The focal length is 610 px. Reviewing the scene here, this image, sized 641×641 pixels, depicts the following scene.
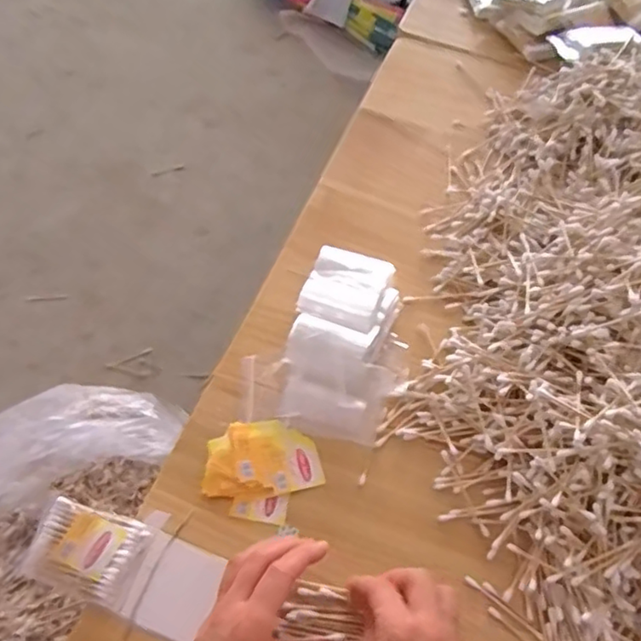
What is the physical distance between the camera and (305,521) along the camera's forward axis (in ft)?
1.498

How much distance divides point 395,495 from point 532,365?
0.488ft

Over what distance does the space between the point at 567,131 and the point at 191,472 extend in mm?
481

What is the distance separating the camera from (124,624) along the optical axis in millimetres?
417

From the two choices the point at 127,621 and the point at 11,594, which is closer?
the point at 127,621

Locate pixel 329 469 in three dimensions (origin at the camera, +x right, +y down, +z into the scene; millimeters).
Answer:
(7, 116, 472)

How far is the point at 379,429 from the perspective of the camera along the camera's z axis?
487mm

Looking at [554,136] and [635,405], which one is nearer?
[635,405]

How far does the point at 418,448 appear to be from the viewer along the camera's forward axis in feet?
1.582

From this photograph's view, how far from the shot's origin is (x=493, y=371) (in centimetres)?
48.3

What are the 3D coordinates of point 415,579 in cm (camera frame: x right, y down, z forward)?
(6.3, 17.1, 39.6)

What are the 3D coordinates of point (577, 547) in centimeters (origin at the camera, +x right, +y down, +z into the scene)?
(18.3, 16.1, 42.6)

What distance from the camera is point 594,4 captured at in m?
0.713

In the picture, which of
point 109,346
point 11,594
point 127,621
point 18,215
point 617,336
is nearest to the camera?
point 127,621

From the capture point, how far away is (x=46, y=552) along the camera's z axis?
0.432 metres

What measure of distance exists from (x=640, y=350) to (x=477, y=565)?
0.679 ft

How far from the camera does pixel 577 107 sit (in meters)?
0.617

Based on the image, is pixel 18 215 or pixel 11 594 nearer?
pixel 11 594

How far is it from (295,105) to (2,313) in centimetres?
78.0

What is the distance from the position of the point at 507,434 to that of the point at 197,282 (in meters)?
0.788

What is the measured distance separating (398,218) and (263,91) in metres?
0.946

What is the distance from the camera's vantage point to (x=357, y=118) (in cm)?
66.4

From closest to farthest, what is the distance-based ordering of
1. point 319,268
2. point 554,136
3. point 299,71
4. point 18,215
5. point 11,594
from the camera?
point 319,268
point 554,136
point 11,594
point 18,215
point 299,71
